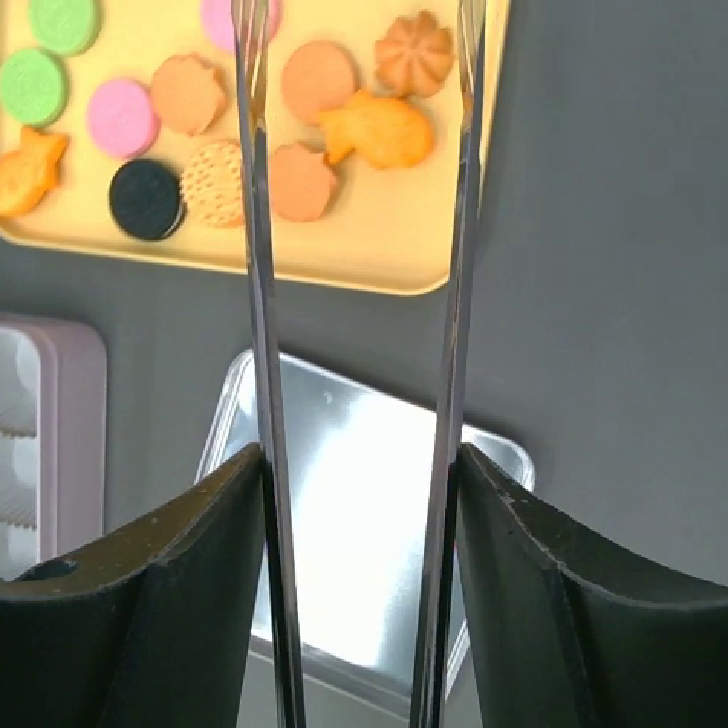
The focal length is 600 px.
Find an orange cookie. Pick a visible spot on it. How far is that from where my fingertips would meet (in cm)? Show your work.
Where the fingertips would meet: at (359, 453), depth ≈ 14.9 cm
Orange cookie: at (188, 98), depth ≈ 33.2 cm
Forward = object depth - fingertip depth = 33.2 - 14.9 = 18.3 cm
Right of the fingertips ≈ -10.0 cm
Down from the fingertips ≈ -17.3 cm
Distance = √(forward² + right² + down²) = √(18.3² + (-10.0)² + (-17.3)²) = 27.1 cm
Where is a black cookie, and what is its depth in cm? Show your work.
Location: (146, 191)
Edge pixels: (146, 159), (146, 239)
Apparent size = 239 - 159 = 80 px
True size ≈ 4.5 cm
Distance from the camera = focal length · true size / apparent size = 600 · 4.5 / 80 = 33.8 cm
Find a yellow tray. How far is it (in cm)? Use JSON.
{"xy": [383, 240], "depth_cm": 33.2}
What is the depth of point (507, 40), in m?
0.31
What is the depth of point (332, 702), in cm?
37.5
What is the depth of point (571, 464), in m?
0.33
